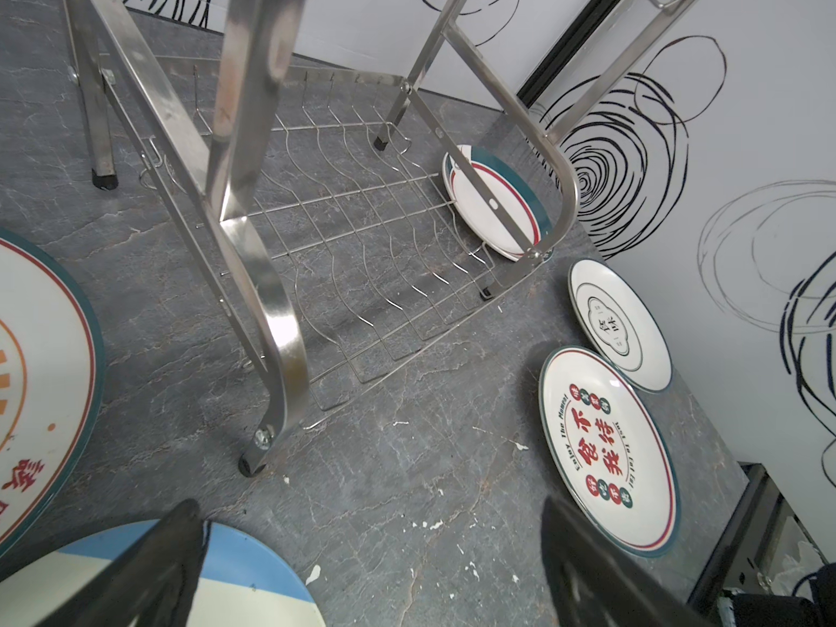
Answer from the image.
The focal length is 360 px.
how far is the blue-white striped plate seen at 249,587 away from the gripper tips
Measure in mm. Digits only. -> 160
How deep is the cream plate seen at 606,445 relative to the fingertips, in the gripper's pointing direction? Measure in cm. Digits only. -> 23.2
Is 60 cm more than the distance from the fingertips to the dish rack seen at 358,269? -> Yes.
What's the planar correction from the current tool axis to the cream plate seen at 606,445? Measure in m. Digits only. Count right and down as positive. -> (0.260, 0.220)
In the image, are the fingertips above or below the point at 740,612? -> Above.
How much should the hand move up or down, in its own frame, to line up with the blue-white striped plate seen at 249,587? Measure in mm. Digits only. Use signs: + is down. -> 134
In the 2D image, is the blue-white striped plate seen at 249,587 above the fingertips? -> No.
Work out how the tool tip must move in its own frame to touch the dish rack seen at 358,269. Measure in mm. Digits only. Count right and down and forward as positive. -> (-13, 41, 273)
